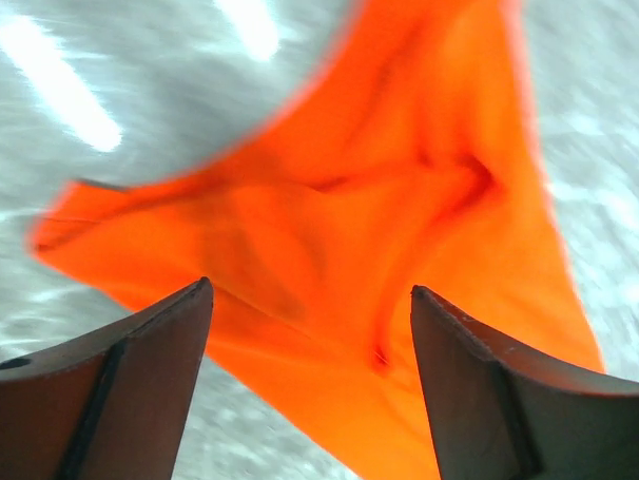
Prompt: Am I, at my fingertips, closer than 0.05 metres to the orange shirt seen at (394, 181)?
Response: nope

